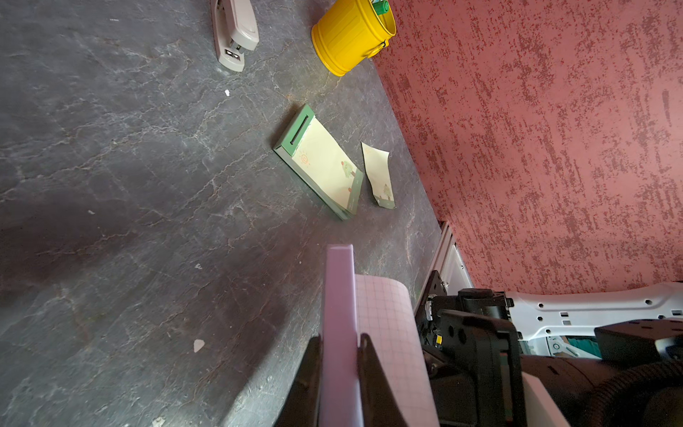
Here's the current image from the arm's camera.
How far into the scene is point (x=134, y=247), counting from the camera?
Estimated at 183 mm.
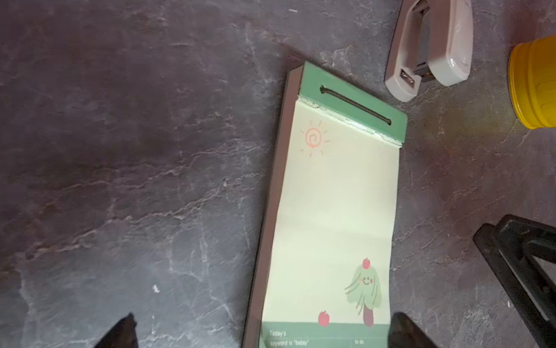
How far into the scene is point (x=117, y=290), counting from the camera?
Estimated at 135 mm.
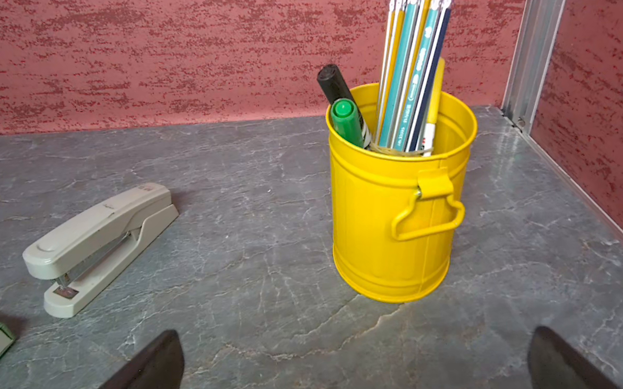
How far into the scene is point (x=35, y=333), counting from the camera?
Estimated at 264 mm.
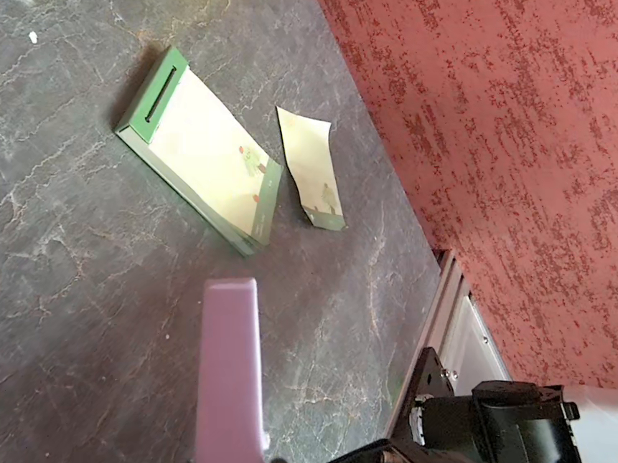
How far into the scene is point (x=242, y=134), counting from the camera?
Estimated at 412 mm.
